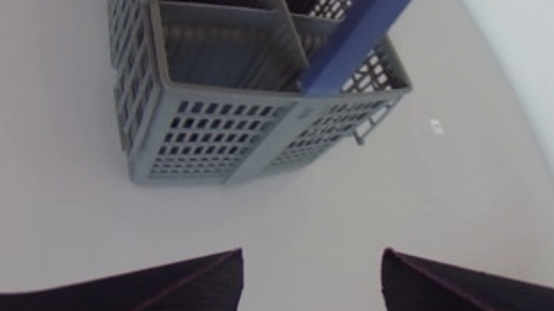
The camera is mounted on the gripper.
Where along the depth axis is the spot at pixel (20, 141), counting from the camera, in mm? About 229mm
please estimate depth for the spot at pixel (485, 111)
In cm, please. About 50.7cm
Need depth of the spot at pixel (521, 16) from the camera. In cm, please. About 56.7cm
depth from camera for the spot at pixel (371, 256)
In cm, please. About 31.4cm
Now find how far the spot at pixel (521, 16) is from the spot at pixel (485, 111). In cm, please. About 22.2cm
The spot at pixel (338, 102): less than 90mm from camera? No
